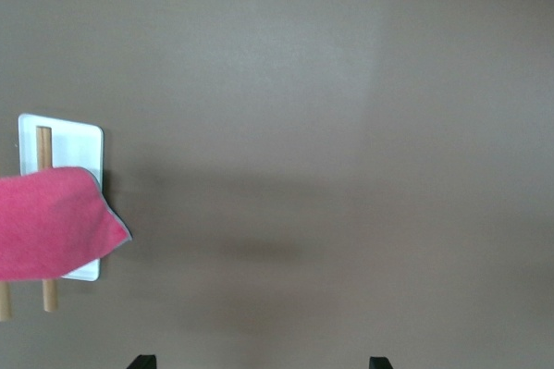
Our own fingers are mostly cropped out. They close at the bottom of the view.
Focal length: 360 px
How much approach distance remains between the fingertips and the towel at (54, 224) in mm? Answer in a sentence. In the gripper's forward direction, the gap from the tips to the towel measures 273 millimetres.
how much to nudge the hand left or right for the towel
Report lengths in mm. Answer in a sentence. Relative to the jaws, the side-to-side position of the towel is 275 millimetres to the left.
